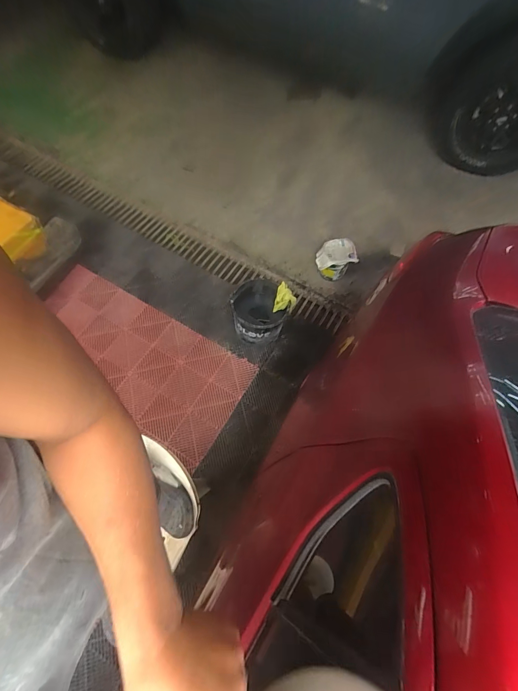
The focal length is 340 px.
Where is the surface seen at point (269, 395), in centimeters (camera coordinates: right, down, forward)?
(5.9, 28.2, 188.2)

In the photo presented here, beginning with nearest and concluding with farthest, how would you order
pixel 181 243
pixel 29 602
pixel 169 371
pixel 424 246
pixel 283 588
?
pixel 29 602 < pixel 283 588 < pixel 424 246 < pixel 169 371 < pixel 181 243

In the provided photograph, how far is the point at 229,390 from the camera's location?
74.93 inches

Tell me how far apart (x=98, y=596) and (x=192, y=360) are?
61.23 inches

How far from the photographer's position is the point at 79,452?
12.93 inches

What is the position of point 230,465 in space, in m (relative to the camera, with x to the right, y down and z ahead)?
(-0.144, 0.615, 1.719)

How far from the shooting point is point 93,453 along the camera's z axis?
1.069 feet

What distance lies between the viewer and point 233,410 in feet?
6.047

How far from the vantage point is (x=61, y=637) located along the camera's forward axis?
0.364 metres

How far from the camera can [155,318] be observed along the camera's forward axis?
2086 millimetres

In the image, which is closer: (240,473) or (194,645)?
(194,645)

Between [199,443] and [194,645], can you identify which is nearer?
[194,645]

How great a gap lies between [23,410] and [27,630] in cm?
20.3

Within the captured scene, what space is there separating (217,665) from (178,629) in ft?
0.144

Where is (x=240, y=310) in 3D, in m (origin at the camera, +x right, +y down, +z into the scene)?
(-0.110, -0.209, 2.026)

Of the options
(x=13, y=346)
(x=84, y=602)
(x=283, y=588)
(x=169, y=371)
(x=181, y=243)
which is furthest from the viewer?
(x=181, y=243)

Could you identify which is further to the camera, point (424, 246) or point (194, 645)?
point (424, 246)

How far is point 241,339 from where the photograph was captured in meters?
1.973

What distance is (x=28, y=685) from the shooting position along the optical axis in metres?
0.331

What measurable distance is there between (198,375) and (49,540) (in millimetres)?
1621

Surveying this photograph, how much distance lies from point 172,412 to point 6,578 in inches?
63.63

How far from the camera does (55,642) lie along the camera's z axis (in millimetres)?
354

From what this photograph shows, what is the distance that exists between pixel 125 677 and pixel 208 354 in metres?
1.744
